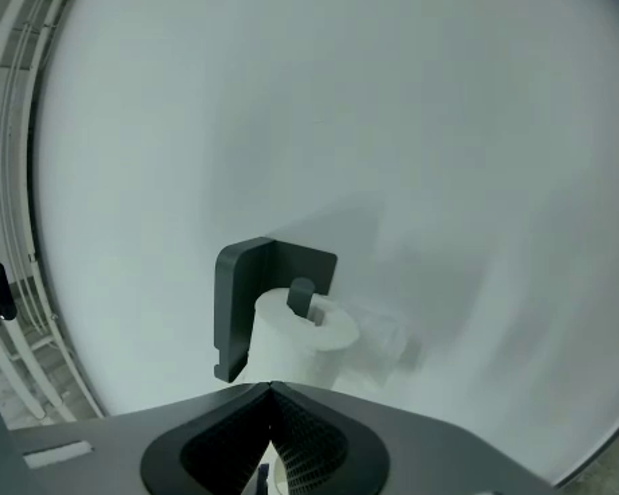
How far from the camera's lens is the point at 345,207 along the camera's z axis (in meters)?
0.211

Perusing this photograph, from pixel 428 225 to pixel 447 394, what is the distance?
0.260m

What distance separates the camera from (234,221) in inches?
8.70

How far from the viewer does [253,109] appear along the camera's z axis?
0.194 m

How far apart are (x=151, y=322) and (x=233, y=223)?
22.2 centimetres

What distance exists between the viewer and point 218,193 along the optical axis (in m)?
0.215

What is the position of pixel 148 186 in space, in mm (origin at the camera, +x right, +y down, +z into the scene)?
(-210, -91, 220)

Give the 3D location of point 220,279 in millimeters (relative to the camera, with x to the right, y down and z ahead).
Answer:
(-77, 26, 162)

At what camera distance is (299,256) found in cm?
22.1

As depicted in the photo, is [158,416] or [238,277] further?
[238,277]

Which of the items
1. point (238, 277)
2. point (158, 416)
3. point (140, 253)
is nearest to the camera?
point (158, 416)

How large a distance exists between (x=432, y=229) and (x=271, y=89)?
0.219 meters

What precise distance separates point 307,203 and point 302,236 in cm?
3.4

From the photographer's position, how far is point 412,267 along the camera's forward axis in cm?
21.6

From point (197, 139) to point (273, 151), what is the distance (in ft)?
0.307

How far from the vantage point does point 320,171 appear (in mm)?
205

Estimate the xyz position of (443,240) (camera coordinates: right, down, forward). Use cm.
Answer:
(14.2, -1.1, 20.4)

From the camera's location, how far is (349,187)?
20.6 cm

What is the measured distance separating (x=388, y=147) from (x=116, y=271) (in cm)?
41.8

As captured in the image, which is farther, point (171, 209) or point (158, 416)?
point (171, 209)

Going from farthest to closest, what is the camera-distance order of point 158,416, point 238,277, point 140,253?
point 140,253 > point 238,277 > point 158,416

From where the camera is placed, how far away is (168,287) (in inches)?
9.49

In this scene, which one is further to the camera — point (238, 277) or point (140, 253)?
point (140, 253)
